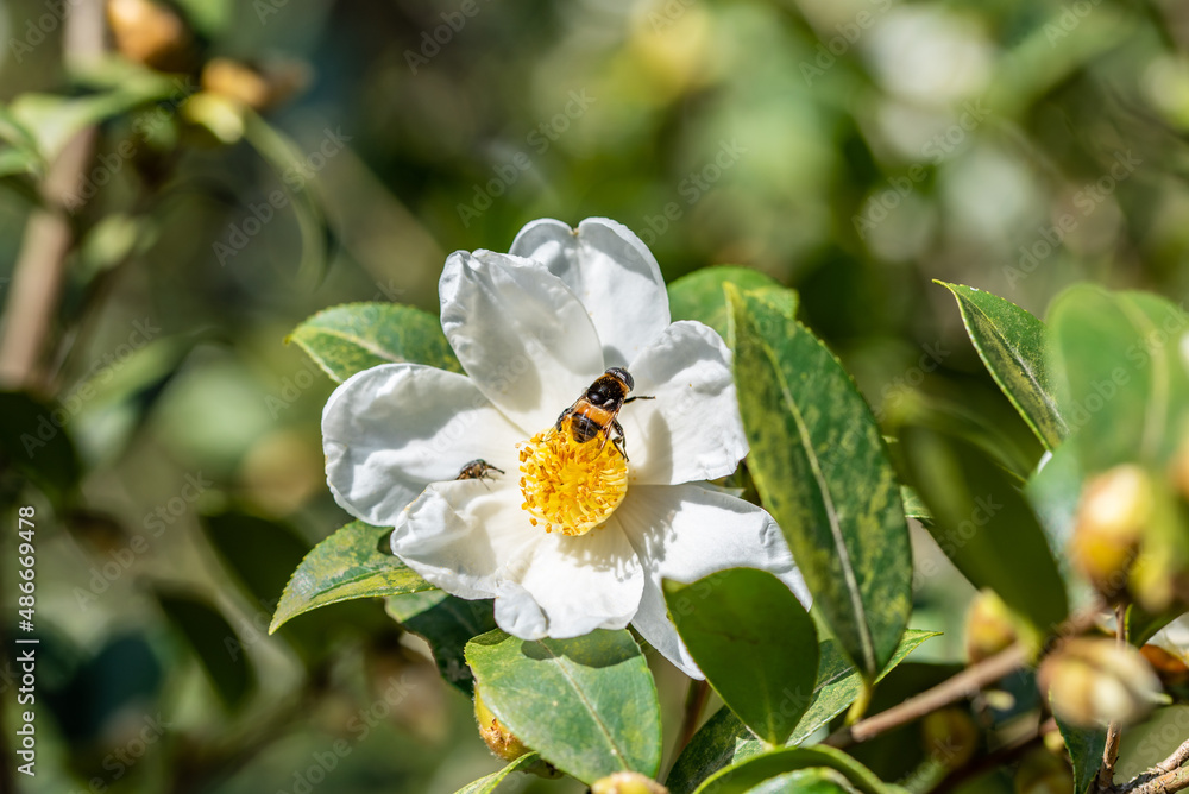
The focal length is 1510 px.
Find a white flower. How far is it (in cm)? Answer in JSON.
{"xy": [547, 472], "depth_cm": 25.2}
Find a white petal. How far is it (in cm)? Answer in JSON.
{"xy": [521, 561], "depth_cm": 24.0}
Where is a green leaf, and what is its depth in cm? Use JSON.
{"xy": [825, 477], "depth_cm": 19.0}
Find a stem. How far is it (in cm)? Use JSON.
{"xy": [932, 698], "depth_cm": 22.5}
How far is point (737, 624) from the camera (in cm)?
19.9
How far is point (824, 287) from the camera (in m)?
0.354
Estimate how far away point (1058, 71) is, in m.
0.373
